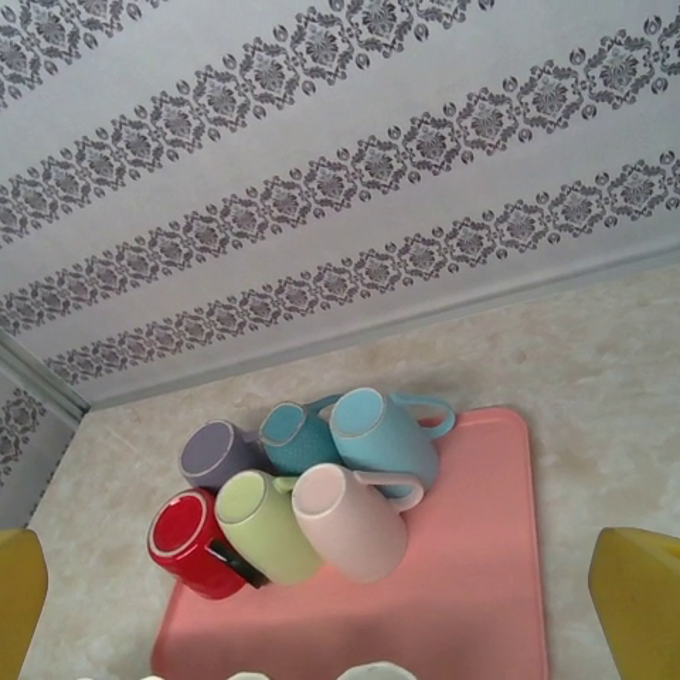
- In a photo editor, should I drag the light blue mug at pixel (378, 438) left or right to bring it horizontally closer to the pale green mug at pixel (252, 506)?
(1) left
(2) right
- (1)
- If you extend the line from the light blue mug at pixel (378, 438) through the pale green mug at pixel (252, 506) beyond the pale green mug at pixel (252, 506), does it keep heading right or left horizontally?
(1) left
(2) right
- (1)
